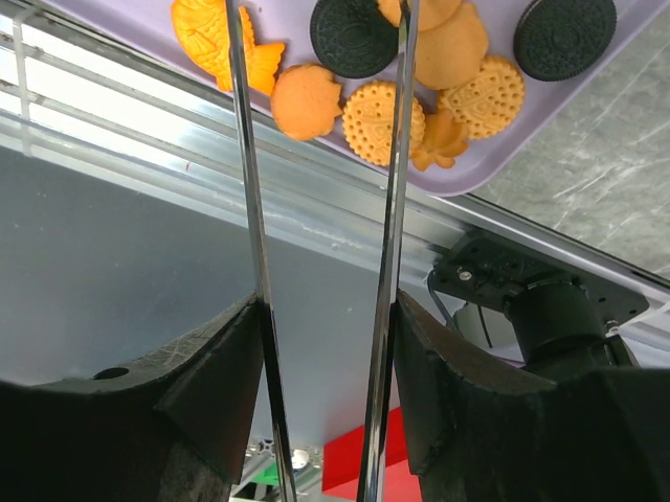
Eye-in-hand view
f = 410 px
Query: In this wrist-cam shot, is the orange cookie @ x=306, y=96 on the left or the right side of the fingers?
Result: left
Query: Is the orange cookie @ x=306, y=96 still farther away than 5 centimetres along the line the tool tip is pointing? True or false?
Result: true
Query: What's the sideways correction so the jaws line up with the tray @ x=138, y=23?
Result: 10.1 centimetres left
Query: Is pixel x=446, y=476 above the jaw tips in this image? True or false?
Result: false
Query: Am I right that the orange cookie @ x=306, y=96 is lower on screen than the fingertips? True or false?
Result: false
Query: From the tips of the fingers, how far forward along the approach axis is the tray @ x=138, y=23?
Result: 14.1 centimetres
